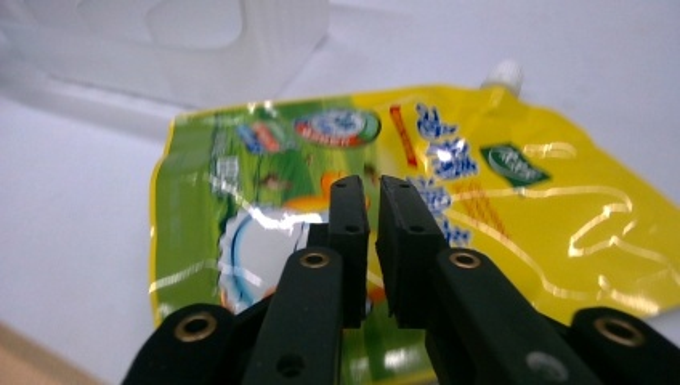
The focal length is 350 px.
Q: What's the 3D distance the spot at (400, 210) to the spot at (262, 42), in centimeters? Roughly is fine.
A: about 15 cm
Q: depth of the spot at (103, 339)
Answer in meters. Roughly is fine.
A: about 0.14 m
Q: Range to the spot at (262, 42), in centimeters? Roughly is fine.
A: about 19 cm
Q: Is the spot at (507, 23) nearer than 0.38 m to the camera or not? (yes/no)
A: yes
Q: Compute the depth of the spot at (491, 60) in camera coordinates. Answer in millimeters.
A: about 240 mm
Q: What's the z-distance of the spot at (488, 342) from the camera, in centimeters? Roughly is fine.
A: about 5 cm
